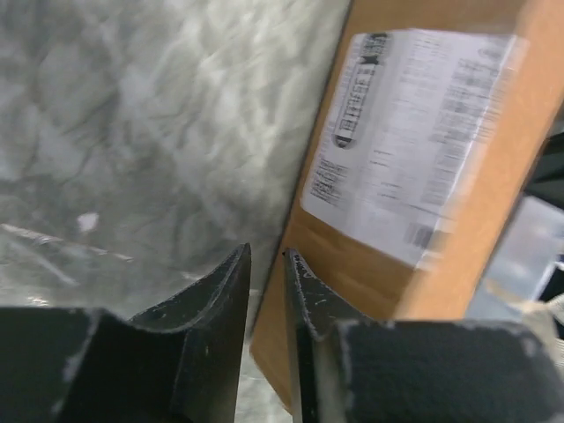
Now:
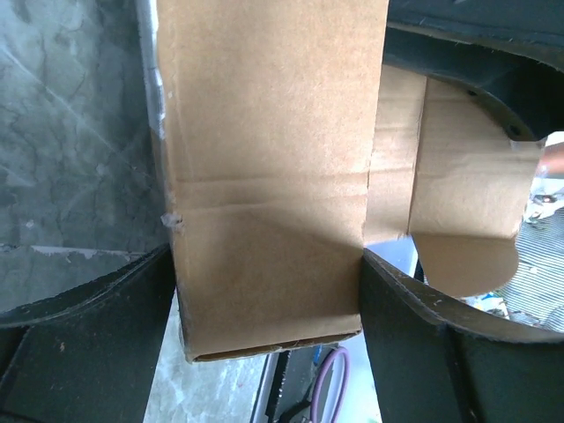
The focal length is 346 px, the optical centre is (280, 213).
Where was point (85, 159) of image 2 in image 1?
[272, 223]
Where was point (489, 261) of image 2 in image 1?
out of view
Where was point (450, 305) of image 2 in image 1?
on the gripper
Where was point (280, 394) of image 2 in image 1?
out of view
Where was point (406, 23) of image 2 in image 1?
moved
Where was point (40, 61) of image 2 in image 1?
[269, 151]
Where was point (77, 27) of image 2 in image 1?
[298, 127]
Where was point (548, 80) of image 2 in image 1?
out of view
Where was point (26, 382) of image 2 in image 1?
on the gripper
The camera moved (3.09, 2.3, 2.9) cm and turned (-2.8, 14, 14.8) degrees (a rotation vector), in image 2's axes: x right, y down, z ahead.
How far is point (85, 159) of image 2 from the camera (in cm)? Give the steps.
In image 1: (272, 223)
Lens distortion: small
Corrected for the turn = (272, 223) rotated by (2.8, -14, -14.8) degrees = (187, 219)
Disparity in x = 187 - 85 = 102 px
Pixels from centre = 187 - 280 = -93 px
Depth = (focal length * move right - pixels from centre * move ahead) / disparity = (346 * 3.09 - (-93) * 2.9) / 102 = (1069.14 - (-269.7)) / 102 = 1338.84 / 102 = 13.1 cm
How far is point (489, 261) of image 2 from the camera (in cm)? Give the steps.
In image 1: out of view, so can't triangulate
Depth by eye ≈ 19.0 cm
